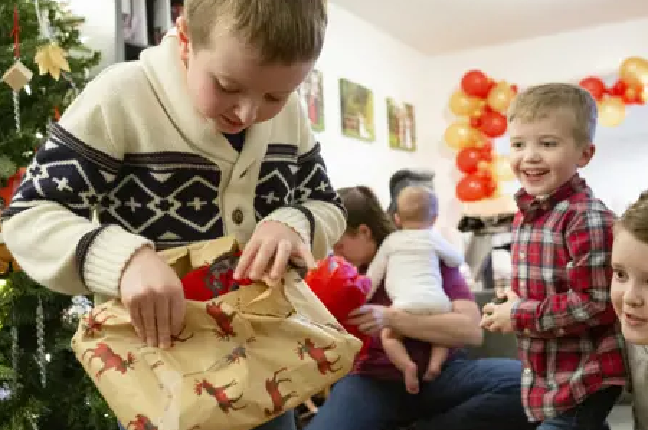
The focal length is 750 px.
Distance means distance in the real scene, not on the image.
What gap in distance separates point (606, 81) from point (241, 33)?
257 inches

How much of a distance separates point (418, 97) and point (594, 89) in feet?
5.65

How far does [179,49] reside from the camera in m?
0.99

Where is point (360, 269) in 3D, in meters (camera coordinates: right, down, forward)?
(0.13, 0.19, 2.64)

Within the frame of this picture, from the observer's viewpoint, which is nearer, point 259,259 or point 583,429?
point 259,259

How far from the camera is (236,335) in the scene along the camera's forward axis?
2.84ft

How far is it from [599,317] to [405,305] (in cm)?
79

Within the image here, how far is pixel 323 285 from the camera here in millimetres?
2046

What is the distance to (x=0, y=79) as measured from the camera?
205 cm

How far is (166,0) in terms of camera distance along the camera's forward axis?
3.23 m

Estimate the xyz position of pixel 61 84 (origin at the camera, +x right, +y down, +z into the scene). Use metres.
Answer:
(-0.79, -0.39, 2.23)

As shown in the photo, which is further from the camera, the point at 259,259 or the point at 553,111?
the point at 553,111

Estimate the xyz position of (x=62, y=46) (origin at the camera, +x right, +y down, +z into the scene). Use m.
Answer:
(-0.78, -0.51, 2.23)

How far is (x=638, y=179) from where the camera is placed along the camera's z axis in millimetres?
7955

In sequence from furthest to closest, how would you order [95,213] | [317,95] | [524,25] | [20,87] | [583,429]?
[524,25] → [317,95] → [20,87] → [583,429] → [95,213]

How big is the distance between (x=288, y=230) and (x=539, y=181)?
932 mm

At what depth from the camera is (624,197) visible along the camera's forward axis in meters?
7.87

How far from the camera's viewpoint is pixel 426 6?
5922 mm

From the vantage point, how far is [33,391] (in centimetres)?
208

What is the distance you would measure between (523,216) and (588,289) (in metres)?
0.26

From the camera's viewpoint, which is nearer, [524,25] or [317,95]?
[317,95]

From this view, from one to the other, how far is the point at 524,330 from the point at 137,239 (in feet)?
3.45

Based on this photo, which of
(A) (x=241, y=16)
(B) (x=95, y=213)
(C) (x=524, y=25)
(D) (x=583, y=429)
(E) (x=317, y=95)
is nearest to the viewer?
(A) (x=241, y=16)
